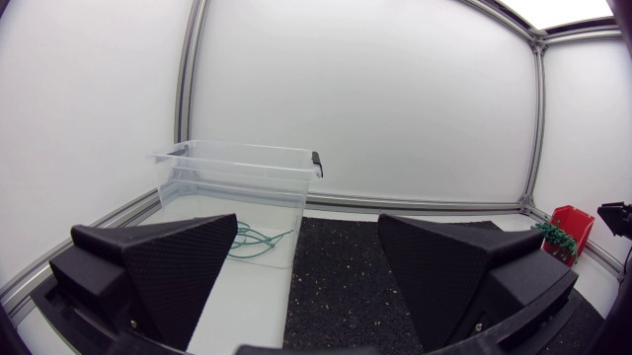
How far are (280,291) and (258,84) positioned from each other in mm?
518

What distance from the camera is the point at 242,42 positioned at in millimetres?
569

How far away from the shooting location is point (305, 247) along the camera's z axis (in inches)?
15.39

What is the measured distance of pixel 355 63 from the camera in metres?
0.57

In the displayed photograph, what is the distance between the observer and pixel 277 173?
28.4 centimetres

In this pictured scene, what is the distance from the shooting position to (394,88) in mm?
583

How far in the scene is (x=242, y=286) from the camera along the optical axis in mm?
281

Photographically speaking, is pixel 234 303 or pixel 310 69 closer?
pixel 234 303

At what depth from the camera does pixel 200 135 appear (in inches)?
24.51

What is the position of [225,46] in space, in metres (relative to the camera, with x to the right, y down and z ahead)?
(-0.240, -0.338, 0.571)

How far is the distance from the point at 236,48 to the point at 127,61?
1.057 feet

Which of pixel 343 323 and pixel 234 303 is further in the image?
pixel 234 303

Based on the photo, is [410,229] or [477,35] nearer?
[410,229]

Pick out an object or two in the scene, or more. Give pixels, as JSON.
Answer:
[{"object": "red box", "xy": [574, 222]}, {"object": "transparent bin", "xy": [237, 182]}]

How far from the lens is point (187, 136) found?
593 millimetres

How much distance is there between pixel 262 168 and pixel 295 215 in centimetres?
9.1

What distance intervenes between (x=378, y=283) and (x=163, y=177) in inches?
14.94

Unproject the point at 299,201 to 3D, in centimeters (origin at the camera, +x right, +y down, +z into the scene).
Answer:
(-1.0, 5.8, 31.3)
